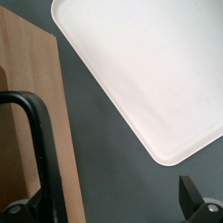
| range to the handle located at (41, 142) | 0.112 m. |
| the handle located at (41, 142) left or right of hand | Left. |
| the handle located at (41, 142) vertical misalignment, end effector frame | Up: 0.041 m. |
